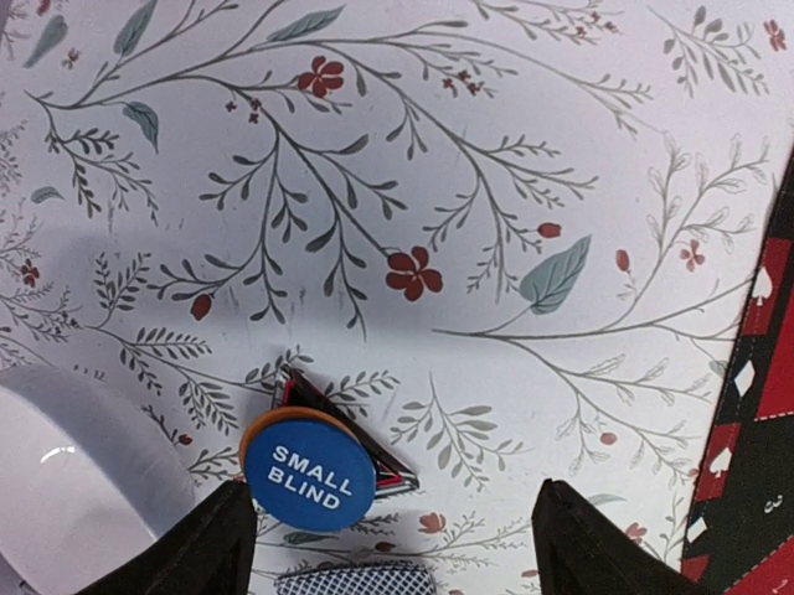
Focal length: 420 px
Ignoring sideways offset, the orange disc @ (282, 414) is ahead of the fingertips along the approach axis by 44 mm.
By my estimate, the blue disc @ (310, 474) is 137 mm from the camera.
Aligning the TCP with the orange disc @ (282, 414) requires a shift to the left.
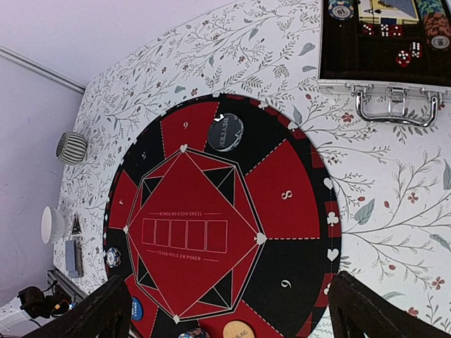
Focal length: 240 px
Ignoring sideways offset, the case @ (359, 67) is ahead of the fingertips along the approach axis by 226 mm.
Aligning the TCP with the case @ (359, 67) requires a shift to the right.
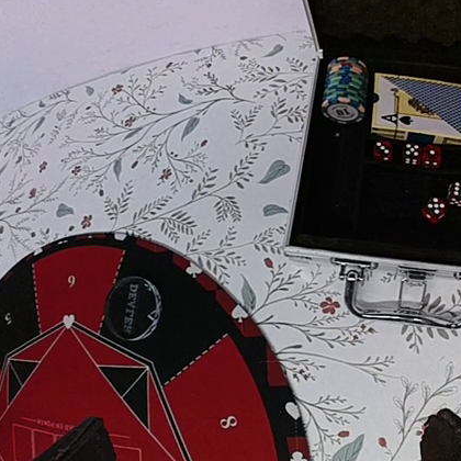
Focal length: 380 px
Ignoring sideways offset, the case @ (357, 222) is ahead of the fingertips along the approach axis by 206 mm.
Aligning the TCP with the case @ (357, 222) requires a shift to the right.
